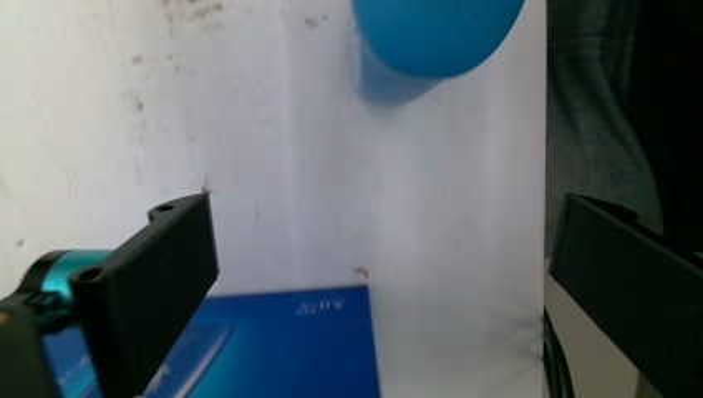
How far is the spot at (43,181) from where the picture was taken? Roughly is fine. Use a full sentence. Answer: Judging by eye, the spot at (43,181) is 27cm from the camera.
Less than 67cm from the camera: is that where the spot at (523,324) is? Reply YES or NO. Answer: YES.
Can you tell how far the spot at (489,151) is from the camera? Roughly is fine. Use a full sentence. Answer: In this image, the depth of the spot at (489,151) is roughly 27cm.
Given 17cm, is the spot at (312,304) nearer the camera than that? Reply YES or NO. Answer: NO.
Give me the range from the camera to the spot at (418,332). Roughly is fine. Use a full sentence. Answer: The range from the camera to the spot at (418,332) is 30cm.
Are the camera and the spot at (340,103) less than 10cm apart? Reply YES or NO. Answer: NO.
